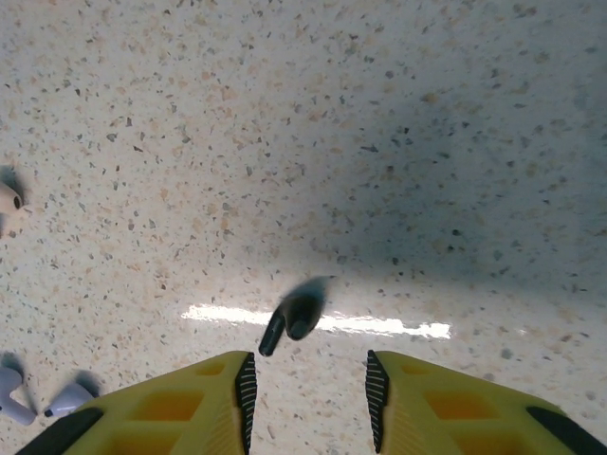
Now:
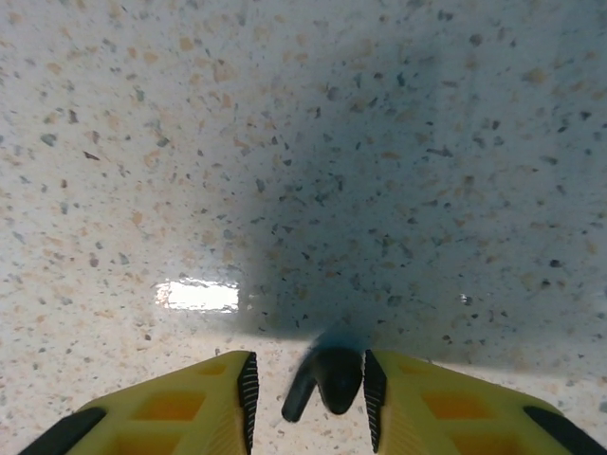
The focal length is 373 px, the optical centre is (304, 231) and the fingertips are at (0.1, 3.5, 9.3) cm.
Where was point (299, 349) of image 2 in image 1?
[273, 298]
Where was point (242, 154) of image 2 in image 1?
[238, 149]
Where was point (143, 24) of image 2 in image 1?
[180, 63]
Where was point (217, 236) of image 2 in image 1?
[218, 207]
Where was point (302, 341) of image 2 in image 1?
[275, 292]
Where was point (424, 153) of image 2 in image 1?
[359, 149]
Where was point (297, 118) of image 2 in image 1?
[274, 124]
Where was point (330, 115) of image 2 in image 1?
[296, 122]
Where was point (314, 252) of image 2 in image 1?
[284, 220]
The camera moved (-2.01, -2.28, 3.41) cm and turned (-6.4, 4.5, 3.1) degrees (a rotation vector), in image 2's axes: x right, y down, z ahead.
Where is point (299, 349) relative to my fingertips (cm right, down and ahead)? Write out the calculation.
In image 1: (273, 298)
Lens distortion: small
Corrected for the turn = (273, 298) rotated by (6.4, -4.5, -3.1) degrees = (246, 258)
Disparity in y = 258 − 349 = -91 px
Pixels from centre = 258 − 231 = 27 px
Depth = (focal length × move down − pixels from centre × move ahead) / disparity = (373 × (-2.28) − 27 × 3.41) / (-91) = (-850.44 − 92.07) / (-91) = -942.51 / (-91) = 10.4 cm
Right of the camera = (x − centre x) × depth / focal length = (299 − 304) × 10.4 / 373 = -0.1 cm
Down from the camera = (y − centre y) × depth / focal length = (349 − 231) × 10.4 / 373 = 3.3 cm
Offset = (right, down, depth) − fingertips = (-0.1, 3.3, 10.4) − (0.1, 3.5, 9.3) = (-0.2, -0.2, 1.1) cm
Would the fingertips close on that exact spot? maybe
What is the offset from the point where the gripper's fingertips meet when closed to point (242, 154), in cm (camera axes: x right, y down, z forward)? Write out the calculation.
In image 1: (238, 149)
Lens distortion: small
Corrected for the turn = (238, 149) rotated by (6.4, -4.5, -3.1) degrees = (199, 107)
Disparity in y = 107 − 154 = -47 px
Pixels from centre = 107 − 231 = -124 px
Depth = (focal length × move down − pixels from centre × move ahead) / disparity = (373 × (-2.28) − (-124) × 3.41) / (-47) = (-850.44 − (-422.84)) / (-47) = -427.6 / (-47) = 9.1 cm
Right of the camera = (x − centre x) × depth / focal length = (242 − 304) × 9.1 / 373 = -1.5 cm
Down from the camera = (y − centre y) × depth / focal length = (154 − 231) × 9.1 / 373 = -1.9 cm
Offset = (right, down, depth) − fingertips = (-1.5, -1.9, 9.1) − (0.1, 3.5, 9.3) = (-1.6, -5.4, -0.2) cm
Would the fingertips close on that exact spot? no
